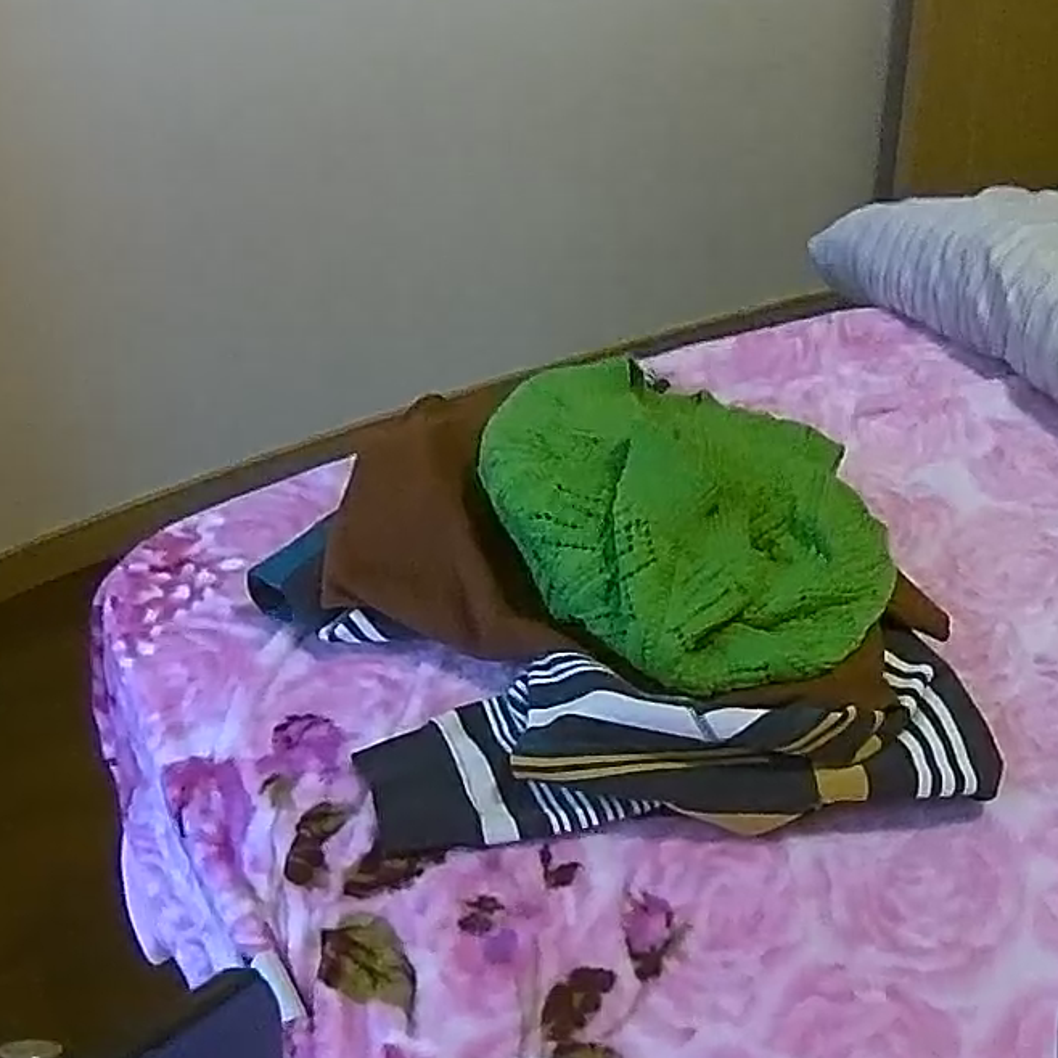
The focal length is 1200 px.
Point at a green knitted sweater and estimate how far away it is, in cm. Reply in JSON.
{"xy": [692, 539], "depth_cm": 77.3}
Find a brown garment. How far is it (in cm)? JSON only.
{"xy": [418, 523], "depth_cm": 77.8}
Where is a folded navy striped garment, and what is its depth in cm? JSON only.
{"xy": [708, 756], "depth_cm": 68.3}
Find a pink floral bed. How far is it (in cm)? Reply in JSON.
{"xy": [1029, 925], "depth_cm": 68.0}
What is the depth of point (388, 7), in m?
1.428
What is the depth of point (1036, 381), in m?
1.081
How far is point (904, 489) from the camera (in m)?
0.979
